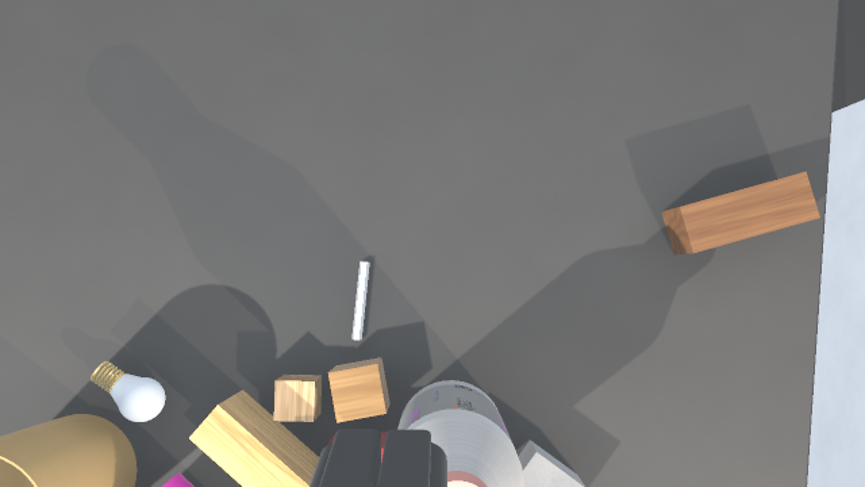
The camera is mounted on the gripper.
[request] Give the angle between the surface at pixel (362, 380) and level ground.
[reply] 0 deg
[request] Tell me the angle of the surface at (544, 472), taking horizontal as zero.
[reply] 0 deg
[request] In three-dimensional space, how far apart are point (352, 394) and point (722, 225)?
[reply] 9 inches
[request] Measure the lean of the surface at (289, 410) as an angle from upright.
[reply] 90 deg
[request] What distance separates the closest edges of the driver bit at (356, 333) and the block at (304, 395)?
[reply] 1 inch
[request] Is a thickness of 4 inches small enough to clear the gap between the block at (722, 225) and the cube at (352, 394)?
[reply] yes
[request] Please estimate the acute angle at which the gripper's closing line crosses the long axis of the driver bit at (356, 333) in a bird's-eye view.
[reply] 85 deg
